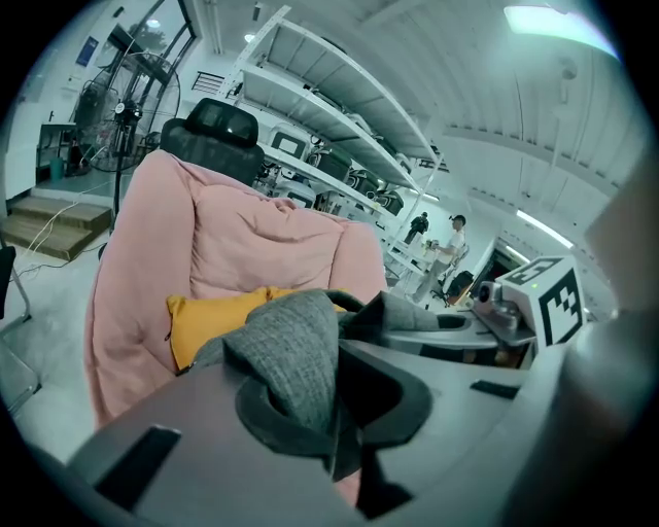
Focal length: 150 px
Identify whichever of the spot at (205,197) and the spot at (430,218) lies farther from the camera. -> The spot at (430,218)
Tell me the distance from the viewpoint to the spot at (356,279). Give it in cm. -> Around 46.1 cm
Work out how far the spot at (313,222) is from the camera's viewpoint. Give it in cm. -> Around 39.7 cm
I'm trying to figure out if the spot at (218,150) or the spot at (470,256) is closer to the camera. Which? -> The spot at (218,150)
Estimate how far from the lens the spot at (445,301) is. Give it in cm. -> Around 349.0 cm
If I drew a straight line from the spot at (430,218) to the spot at (218,150), how long would it be, in cm? -> Around 554.5 cm
Estimate the real-world distance between the spot at (445,301) and the spot at (205,197). Give it in cm. -> Around 475.2 cm
